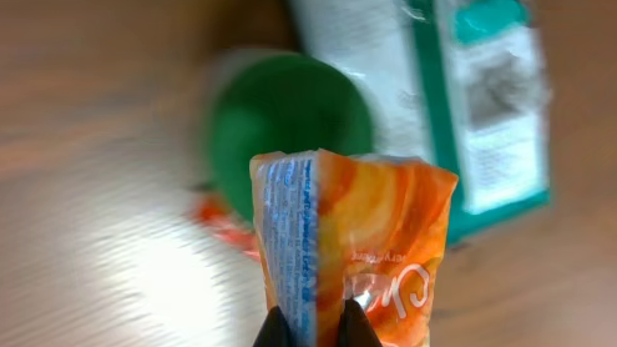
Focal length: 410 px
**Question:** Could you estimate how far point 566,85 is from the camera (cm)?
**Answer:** Looks like 27.7 cm.

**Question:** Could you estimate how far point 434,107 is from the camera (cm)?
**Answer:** Looks like 22.8 cm.

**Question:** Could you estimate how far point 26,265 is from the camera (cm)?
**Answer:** Looks like 21.2 cm.

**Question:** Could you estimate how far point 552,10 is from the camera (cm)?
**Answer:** Looks like 25.4 cm.

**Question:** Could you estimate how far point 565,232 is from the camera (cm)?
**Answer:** Looks like 32.4 cm.

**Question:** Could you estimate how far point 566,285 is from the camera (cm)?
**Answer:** Looks like 34.7 cm.

